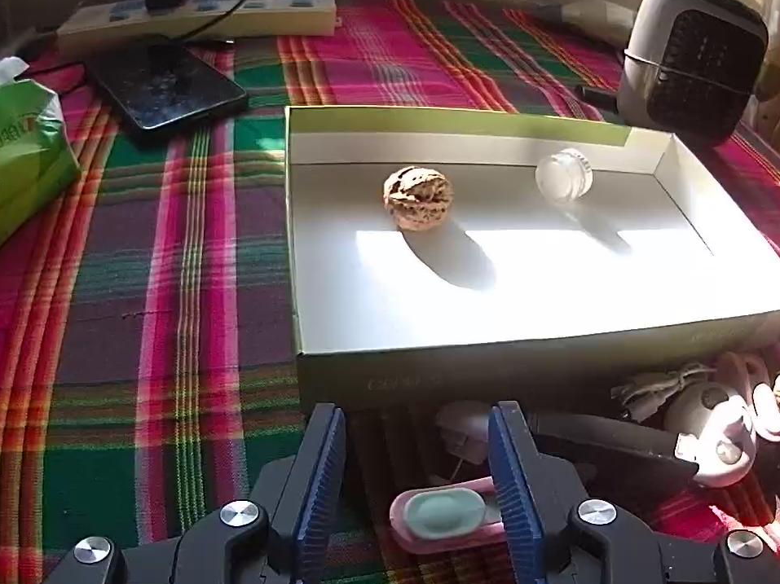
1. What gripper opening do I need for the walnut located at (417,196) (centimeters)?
I'd say 3.2 centimeters.
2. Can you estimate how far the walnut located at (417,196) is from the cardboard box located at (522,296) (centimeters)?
About 6.3 centimeters, straight-line.
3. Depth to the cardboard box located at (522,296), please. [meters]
Looks like 0.216 meters.
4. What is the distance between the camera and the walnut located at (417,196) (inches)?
8.5 inches.
